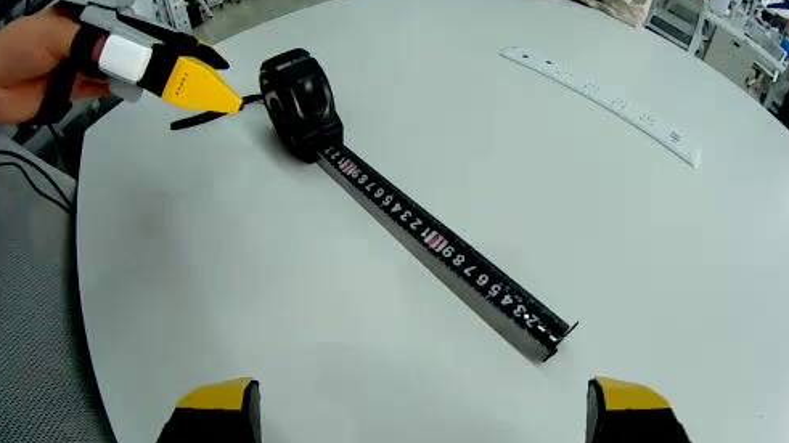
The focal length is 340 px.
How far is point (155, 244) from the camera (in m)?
0.22
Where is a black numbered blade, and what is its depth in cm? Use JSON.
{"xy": [500, 300], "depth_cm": 19.4}
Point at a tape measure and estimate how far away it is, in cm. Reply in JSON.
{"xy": [293, 81], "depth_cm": 23.2}
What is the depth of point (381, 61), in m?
0.40
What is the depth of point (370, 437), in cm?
15.7
